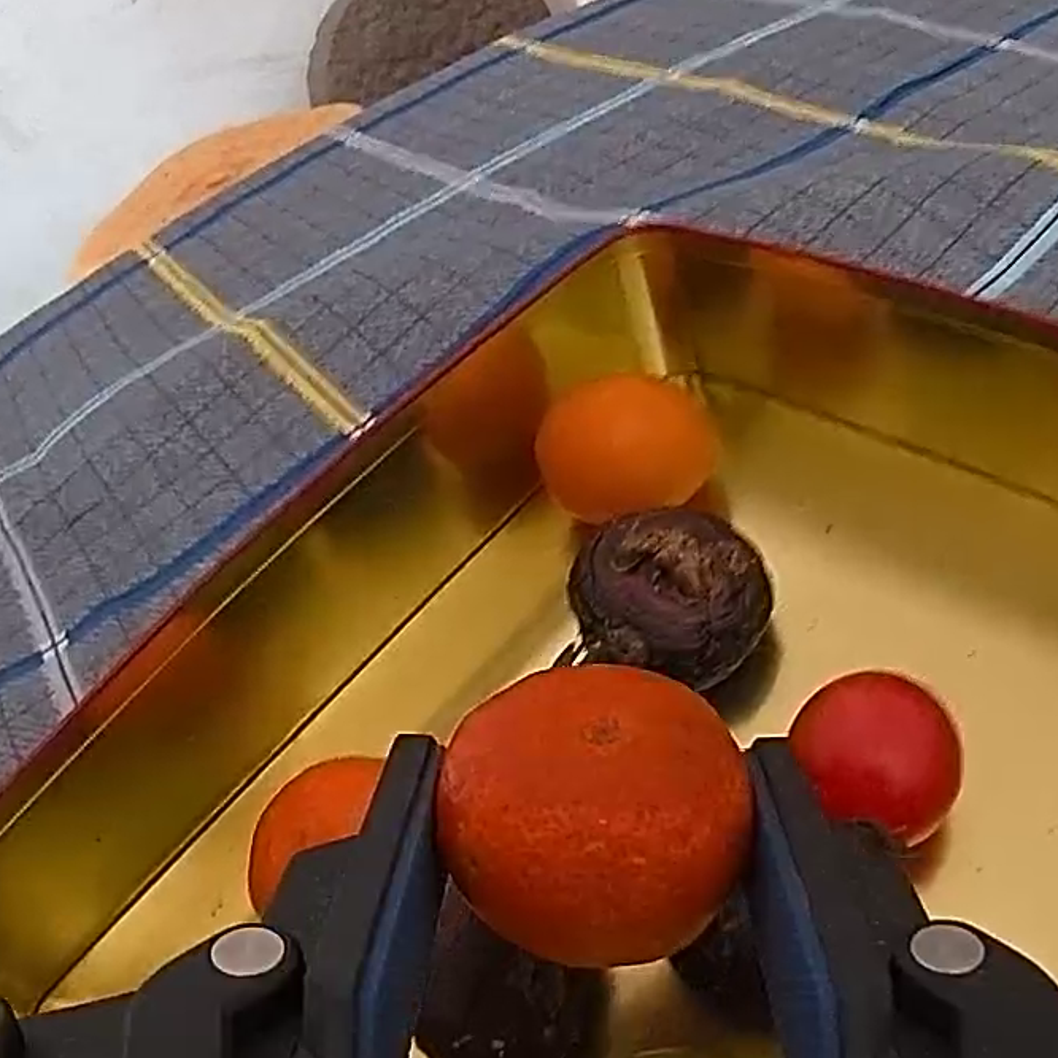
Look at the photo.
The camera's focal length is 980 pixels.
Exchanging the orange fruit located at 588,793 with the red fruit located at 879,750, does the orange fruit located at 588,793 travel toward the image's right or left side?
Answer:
Right
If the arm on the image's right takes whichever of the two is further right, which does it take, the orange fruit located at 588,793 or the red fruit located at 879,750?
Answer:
The red fruit
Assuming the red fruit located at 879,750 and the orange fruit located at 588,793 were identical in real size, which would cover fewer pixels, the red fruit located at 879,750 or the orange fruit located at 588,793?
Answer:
The red fruit
